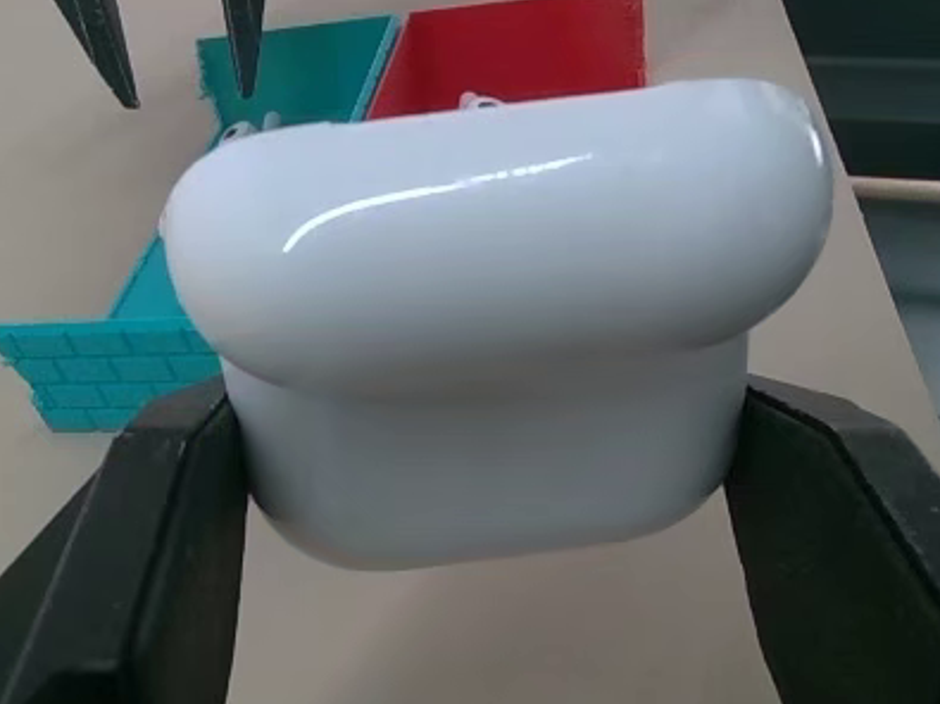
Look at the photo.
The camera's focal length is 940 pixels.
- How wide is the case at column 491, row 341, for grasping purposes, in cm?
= 4.4
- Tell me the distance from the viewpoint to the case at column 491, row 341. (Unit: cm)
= 7.0
